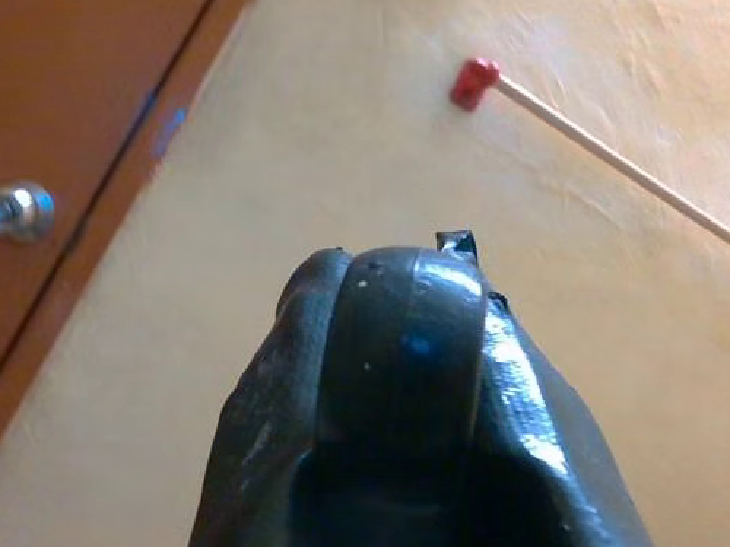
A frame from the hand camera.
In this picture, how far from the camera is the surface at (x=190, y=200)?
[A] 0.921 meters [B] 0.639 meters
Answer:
B
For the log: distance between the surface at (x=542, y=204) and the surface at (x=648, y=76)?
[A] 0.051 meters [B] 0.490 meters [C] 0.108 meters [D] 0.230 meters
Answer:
D
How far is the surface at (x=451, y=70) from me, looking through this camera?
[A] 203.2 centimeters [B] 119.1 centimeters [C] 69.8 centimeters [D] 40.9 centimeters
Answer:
C
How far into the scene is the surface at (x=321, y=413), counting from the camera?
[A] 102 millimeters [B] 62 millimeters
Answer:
B
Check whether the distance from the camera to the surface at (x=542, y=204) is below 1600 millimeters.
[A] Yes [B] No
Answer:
A
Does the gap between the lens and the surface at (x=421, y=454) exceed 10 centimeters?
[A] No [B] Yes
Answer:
A
